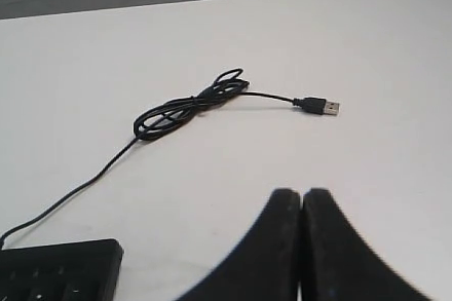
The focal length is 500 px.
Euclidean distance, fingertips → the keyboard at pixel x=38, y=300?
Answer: It measures 20.6 centimeters.
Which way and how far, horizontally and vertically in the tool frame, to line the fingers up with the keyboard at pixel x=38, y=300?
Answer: It's 13.2 centimeters to the left and 11.0 centimeters down in the gripper's frame.
